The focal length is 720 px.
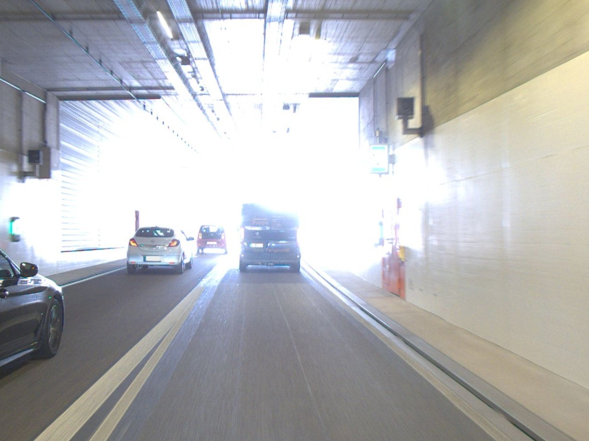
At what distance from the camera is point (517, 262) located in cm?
868

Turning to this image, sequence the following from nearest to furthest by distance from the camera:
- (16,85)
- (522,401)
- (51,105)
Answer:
(522,401), (16,85), (51,105)

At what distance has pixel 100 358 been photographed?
8249 mm

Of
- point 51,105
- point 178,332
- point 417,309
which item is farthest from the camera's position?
point 51,105

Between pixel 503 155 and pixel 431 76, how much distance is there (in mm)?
3767

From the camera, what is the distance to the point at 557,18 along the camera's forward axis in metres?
7.48

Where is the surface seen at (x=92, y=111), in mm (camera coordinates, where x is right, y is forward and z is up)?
(-6372, 22649, 3304)

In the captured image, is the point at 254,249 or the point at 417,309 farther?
the point at 254,249

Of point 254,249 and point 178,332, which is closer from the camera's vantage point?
point 178,332

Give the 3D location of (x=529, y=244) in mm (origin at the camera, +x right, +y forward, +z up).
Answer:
(2659, 8296, -264)

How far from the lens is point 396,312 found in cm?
1242

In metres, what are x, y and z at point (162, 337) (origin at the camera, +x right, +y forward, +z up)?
(-1.79, 9.72, -1.51)

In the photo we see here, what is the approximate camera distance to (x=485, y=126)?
9.71 metres

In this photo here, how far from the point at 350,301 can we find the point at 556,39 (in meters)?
7.83

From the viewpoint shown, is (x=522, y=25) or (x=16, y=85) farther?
(x=16, y=85)

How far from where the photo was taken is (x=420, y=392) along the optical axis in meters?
6.63

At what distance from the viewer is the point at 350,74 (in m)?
18.4

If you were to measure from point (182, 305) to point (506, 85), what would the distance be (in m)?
7.22

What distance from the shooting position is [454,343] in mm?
9177

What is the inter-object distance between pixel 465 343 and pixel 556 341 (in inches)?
62.6

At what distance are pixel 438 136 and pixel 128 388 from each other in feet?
23.7

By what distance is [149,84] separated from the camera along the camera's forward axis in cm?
1907

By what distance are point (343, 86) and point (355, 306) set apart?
8230mm
